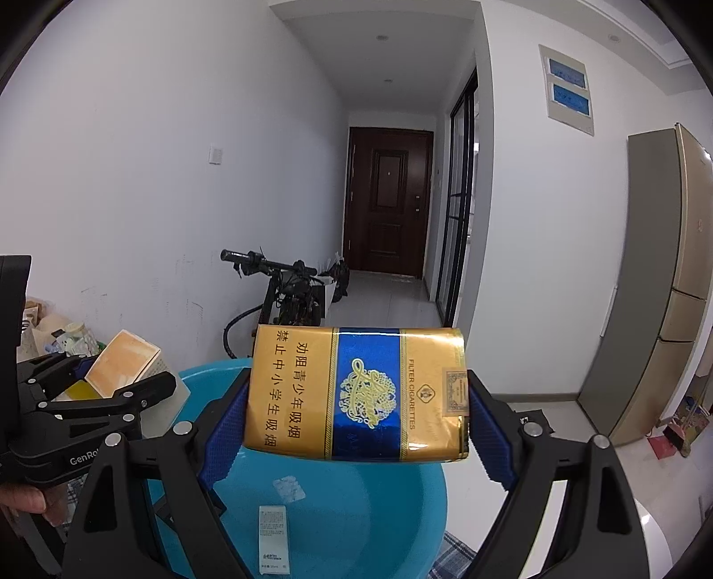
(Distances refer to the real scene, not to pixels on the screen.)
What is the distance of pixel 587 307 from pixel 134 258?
6.926 feet

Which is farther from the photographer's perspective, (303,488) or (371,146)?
(371,146)

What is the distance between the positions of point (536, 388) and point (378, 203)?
3098mm

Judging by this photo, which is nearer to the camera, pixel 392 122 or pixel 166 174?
pixel 166 174

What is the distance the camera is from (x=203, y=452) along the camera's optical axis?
0.062 meters

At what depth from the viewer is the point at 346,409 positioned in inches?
3.78

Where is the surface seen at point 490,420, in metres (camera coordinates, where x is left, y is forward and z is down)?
(-0.045, 0.076, 0.041)

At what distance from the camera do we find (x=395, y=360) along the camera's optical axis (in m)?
0.104

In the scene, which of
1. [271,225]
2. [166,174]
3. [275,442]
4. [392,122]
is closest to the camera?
[275,442]

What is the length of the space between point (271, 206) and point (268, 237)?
204 mm

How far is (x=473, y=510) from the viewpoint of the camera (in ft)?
0.741

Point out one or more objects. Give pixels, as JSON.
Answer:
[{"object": "small white box", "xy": [273, 538]}]

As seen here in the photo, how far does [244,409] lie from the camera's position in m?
0.095

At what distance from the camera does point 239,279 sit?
4.638 feet

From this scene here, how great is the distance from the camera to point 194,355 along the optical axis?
1069mm

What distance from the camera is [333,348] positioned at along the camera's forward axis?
0.108 m

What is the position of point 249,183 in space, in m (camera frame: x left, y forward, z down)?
(0.583, 1.342, -0.632)

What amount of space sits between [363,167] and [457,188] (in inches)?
69.33
